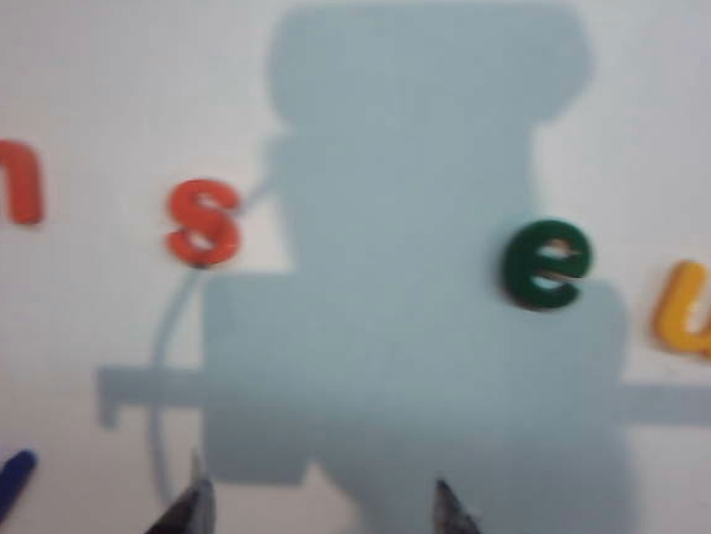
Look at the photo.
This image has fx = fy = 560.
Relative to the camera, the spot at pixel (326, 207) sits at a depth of 158 millimeters.
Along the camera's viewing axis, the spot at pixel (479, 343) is 160 millimeters out.
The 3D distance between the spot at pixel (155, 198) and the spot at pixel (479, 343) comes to 101 millimeters.
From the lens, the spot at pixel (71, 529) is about 179 millimeters away.
